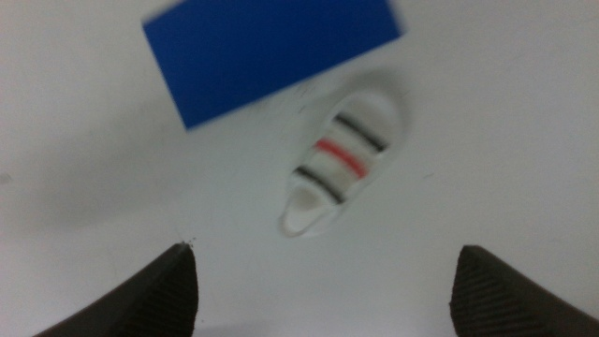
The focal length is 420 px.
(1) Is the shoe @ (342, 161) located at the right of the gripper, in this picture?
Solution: yes
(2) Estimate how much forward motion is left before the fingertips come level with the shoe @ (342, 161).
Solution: 0.148m
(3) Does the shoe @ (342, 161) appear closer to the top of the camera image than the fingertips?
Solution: yes
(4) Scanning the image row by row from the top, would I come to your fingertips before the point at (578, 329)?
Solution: yes
